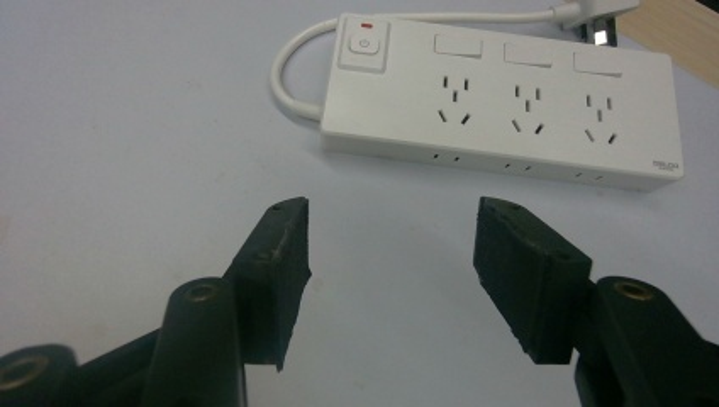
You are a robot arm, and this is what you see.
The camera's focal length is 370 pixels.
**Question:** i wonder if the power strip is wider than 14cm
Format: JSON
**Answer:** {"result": false}

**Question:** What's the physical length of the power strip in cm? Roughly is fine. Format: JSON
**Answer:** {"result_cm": 21}

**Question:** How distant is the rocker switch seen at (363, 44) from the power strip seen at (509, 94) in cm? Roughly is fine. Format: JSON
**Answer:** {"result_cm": 9}

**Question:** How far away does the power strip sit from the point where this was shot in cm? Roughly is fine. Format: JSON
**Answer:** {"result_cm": 22}

